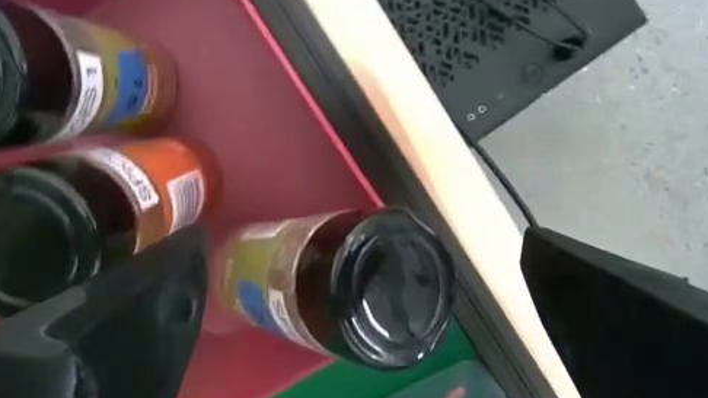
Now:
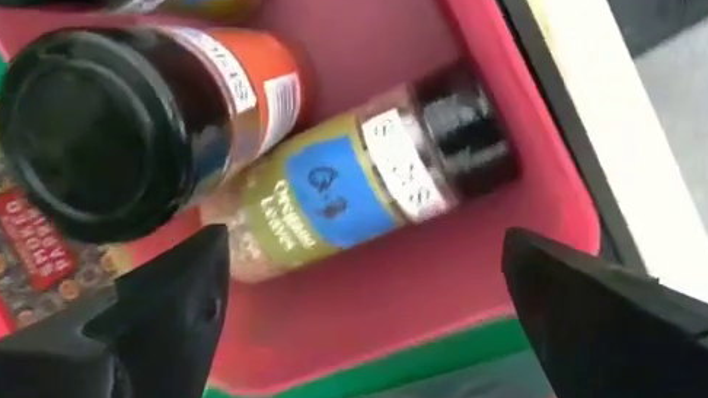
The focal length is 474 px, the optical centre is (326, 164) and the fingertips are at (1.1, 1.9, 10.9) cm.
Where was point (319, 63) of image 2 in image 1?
[221, 157]
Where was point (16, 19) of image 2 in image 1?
out of view
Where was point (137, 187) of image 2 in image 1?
[68, 273]
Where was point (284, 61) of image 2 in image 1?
[187, 161]
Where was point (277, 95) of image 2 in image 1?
[180, 190]
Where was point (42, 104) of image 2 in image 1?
out of view
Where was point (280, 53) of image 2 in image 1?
[183, 155]
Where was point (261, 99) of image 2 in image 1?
[164, 196]
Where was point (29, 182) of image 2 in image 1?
out of view
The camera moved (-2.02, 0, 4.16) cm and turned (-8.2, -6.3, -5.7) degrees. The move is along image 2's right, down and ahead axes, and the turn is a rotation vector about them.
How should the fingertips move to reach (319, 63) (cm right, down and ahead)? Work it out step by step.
In image 1: (221, 157)
Lens distortion: small
Corrected for the turn = (221, 157) rotated by (8.2, 6.3, 5.7) degrees = (278, 81)
Disparity in x = 278 - 319 = -41 px
Pixels from centre = 278 - 326 = -48 px
Depth = (focal length * move right - pixels from centre * move ahead) / disparity = (474 * (-2.02) - (-48) * 4.16) / (-41) = (-957.48 - (-199.68)) / (-41) = -757.8 / (-41) = 18.5 cm
Right of the camera = (x - centre x) * depth / focal length = (319 - 326) * 18.5 / 474 = -0.3 cm
Down from the camera = (y - centre y) * depth / focal length = (63 - 164) * 18.5 / 474 = -3.9 cm
From the fingertips = (right, down, depth) - fingertips = (-0.3, -3.9, 18.5) - (1.1, 1.9, 10.9) = (-1.4, -5.8, 7.6) cm
Between the fingers? no
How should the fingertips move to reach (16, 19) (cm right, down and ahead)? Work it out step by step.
In image 1: out of view, so can't triangulate
Depth ~ 13.4 cm
Right of the camera = (x - centre x) * depth / focal length = (16 - 326) * 13.4 / 474 = -8.8 cm
Down from the camera = (y - centre y) * depth / focal length = (19 - 164) * 13.4 / 474 = -4.1 cm
From the fingertips = (right, down, depth) - fingertips = (-8.8, -4.1, 13.4) - (1.1, 1.9, 10.9) = (-9.9, -6.0, 2.5) cm
Between the fingers? no
